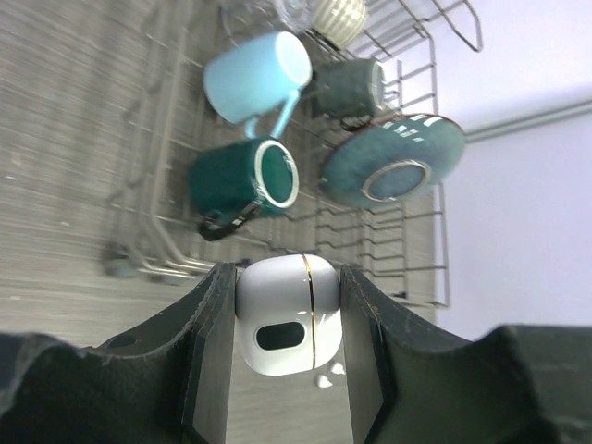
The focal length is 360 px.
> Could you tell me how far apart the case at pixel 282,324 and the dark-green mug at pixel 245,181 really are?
roughly 224 millimetres
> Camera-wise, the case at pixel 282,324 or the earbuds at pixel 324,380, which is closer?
the case
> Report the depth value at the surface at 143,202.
roughly 386 millimetres
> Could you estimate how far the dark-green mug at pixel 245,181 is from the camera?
roughly 346 millimetres
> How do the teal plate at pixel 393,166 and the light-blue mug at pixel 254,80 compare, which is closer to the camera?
the light-blue mug
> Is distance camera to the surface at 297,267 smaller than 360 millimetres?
yes
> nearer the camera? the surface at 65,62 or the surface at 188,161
the surface at 65,62
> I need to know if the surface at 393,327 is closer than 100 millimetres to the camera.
yes
